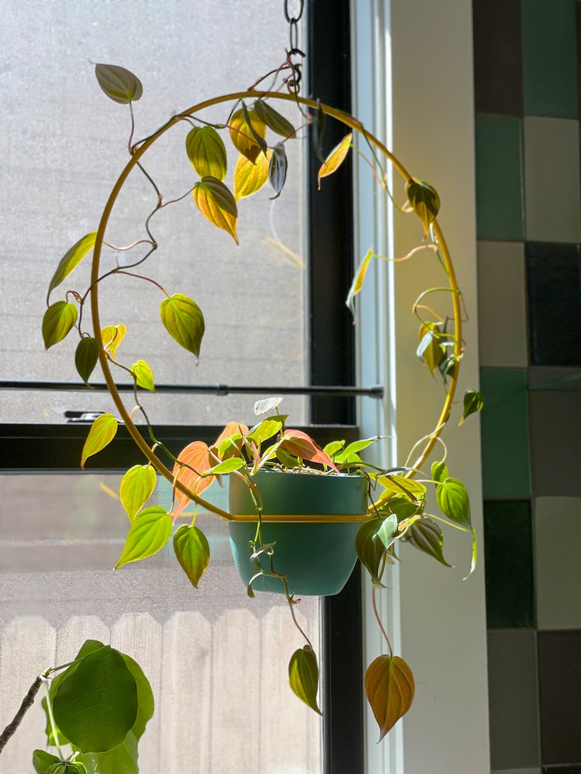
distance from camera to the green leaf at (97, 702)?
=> Maybe 1.06 m.
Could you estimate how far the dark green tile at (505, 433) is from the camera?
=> It's roughly 1.37 m from the lens.
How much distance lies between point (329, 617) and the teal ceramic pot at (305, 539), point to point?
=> The distance is about 0.29 m.
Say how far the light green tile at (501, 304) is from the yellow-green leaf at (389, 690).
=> Around 0.51 m.
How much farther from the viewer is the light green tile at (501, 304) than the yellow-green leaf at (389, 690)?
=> The light green tile at (501, 304) sits 0.30 m further back.
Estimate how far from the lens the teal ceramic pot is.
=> 1.10 m from the camera.
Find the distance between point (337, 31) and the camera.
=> Point (337, 31) sits about 1.48 m away.
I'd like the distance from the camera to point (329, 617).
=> About 1.36 m from the camera.
